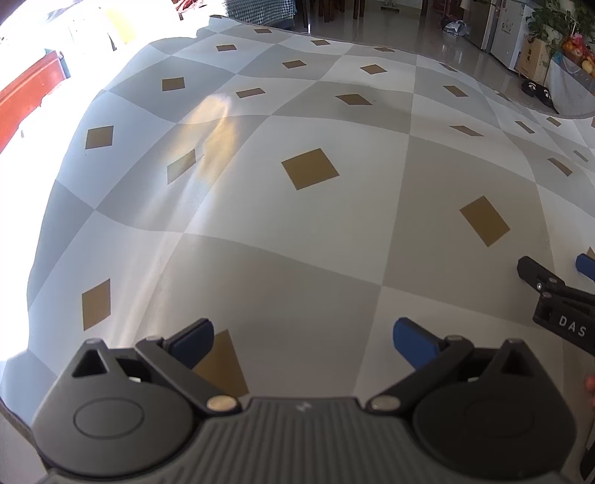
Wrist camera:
I need to know which of pixel (214,258) and pixel (352,26) is farther from the camera. pixel (352,26)
Find the distance between pixel (194,148) and the camera. Measure in millimetres. 316 mm
I need to know which of pixel (441,129) and pixel (384,358) is farther from the camera. pixel (441,129)
how far is it pixel (194,148) to pixel (352,26)
Measure in millimetres. 2512 mm
If I'm looking through this camera, how far away is pixel (270,92) in millimetres? 390 mm
Tell me how far into the scene pixel (389,448) sits, measured from the camera. Measure in millimetres. 44 mm
Measure pixel (214,258) to pixel (389,448), straight line. Measure in millimetres. 184 mm
